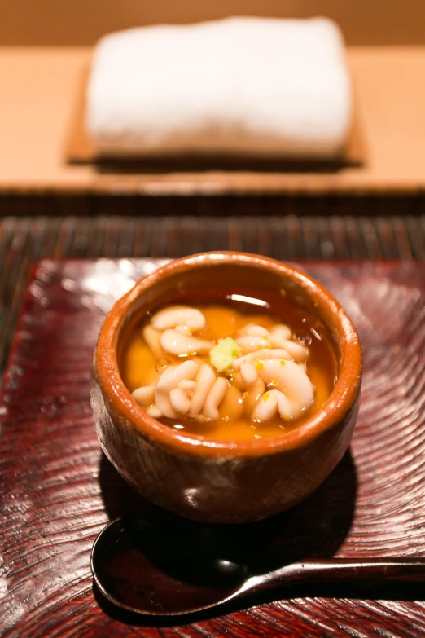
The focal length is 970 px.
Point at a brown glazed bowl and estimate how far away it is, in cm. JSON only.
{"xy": [208, 459], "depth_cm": 30.4}
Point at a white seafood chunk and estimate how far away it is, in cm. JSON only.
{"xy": [172, 385], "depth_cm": 33.9}
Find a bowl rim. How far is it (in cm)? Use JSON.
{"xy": [230, 446], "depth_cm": 30.4}
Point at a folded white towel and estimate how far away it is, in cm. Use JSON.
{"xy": [221, 89], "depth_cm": 59.0}
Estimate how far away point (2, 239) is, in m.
0.52
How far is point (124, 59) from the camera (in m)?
0.62
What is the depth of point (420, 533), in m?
0.34
